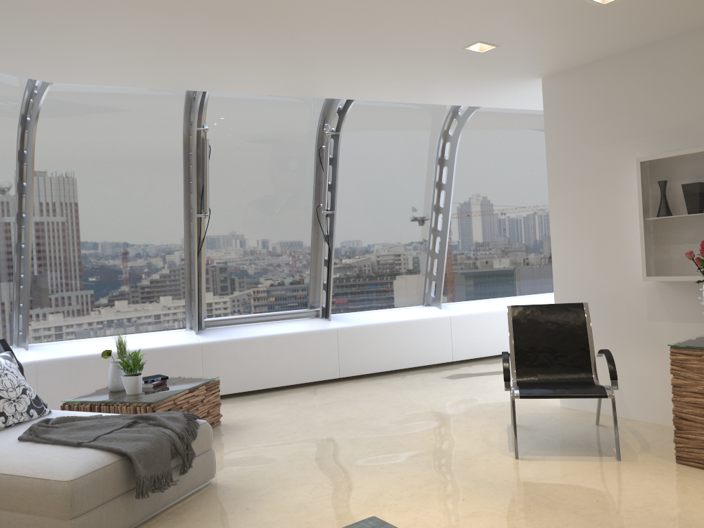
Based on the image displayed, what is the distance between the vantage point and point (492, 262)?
27.4ft

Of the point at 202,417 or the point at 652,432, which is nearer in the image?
the point at 652,432

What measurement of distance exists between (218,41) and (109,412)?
9.46ft

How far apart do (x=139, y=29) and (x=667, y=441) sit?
14.7 feet

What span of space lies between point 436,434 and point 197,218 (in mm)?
3413

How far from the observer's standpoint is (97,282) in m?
6.30

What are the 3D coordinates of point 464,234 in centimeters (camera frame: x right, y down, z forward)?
(148, -39, 804)

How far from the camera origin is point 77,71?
4.46 meters

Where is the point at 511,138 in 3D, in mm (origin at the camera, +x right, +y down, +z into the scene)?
(2071, -1626, 7901)

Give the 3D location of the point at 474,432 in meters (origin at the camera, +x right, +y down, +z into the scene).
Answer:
(0.95, 1.32, 4.76)

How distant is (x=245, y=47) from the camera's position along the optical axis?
417 cm

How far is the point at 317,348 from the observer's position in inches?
272

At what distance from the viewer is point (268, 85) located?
5.10 meters

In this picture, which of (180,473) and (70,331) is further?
(70,331)

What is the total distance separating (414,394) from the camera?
6.17 meters

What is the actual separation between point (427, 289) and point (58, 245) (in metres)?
4.40

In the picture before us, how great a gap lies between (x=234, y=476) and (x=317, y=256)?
3.44 meters

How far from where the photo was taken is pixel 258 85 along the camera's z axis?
509 centimetres

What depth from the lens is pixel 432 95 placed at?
573 centimetres

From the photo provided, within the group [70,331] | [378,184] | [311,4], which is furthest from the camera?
[378,184]

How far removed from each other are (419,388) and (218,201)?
2.94 metres

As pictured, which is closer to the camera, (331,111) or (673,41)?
(673,41)

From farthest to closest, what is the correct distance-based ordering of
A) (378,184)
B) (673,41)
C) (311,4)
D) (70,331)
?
(378,184)
(70,331)
(673,41)
(311,4)
